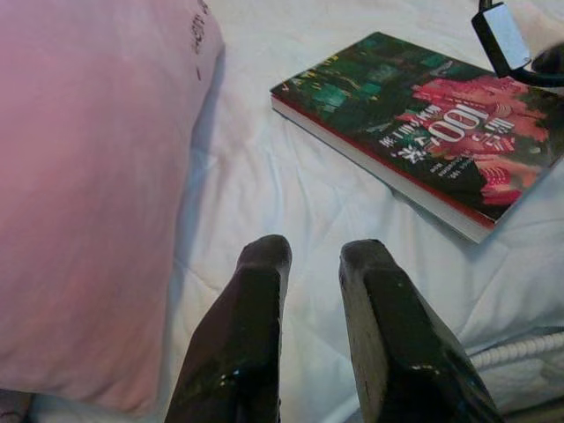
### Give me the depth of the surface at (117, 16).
22.3 cm

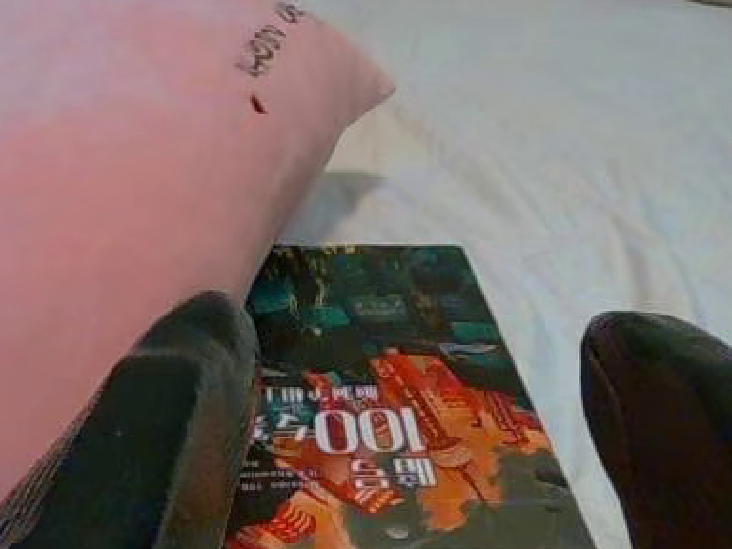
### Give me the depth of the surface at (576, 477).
32.1 cm

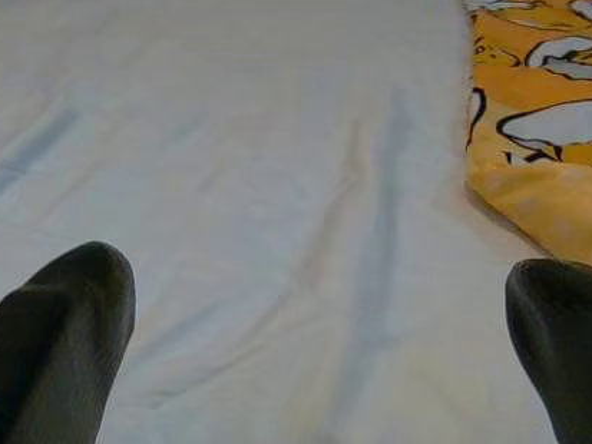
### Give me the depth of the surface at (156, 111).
50.6 cm

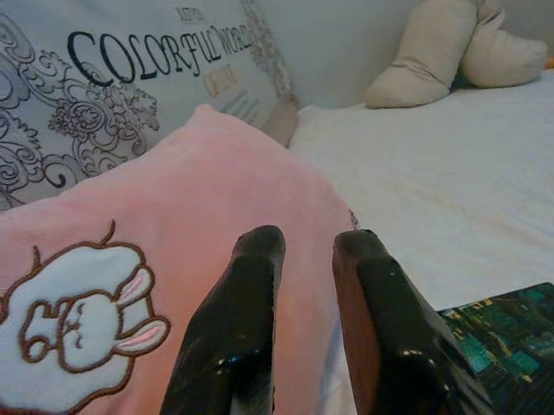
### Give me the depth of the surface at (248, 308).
6.4 cm

